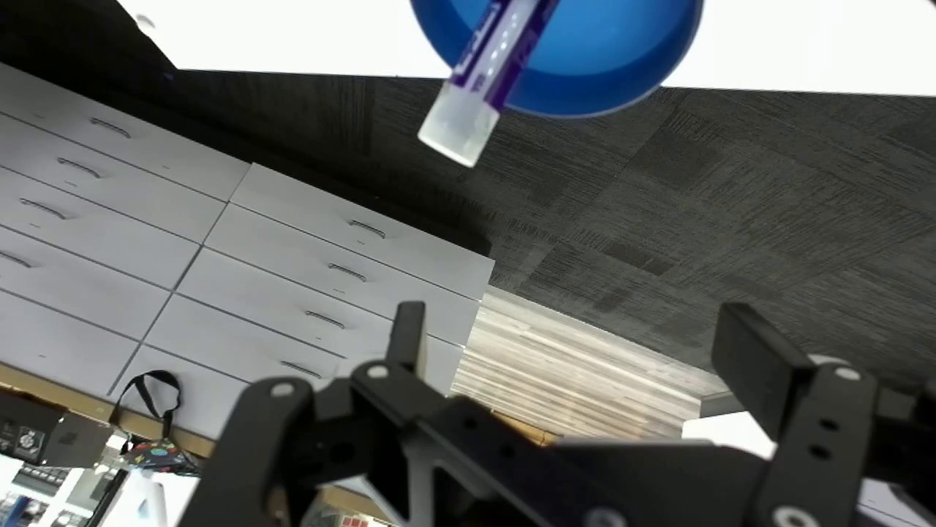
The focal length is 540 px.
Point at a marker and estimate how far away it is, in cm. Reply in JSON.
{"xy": [492, 76], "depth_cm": 14.9}
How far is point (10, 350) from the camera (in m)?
1.377
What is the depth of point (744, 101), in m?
1.018
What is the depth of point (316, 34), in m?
0.295
